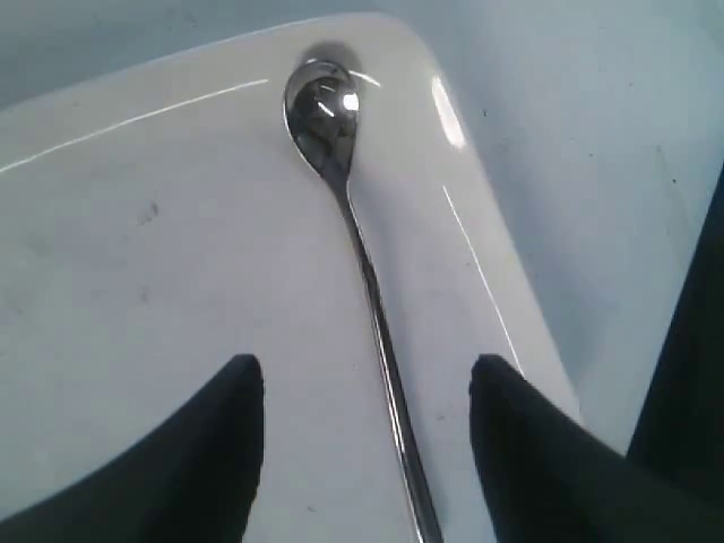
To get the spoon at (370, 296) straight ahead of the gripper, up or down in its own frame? down
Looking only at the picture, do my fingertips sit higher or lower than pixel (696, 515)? higher
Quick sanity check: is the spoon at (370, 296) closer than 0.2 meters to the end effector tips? yep
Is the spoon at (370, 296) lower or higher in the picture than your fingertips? higher
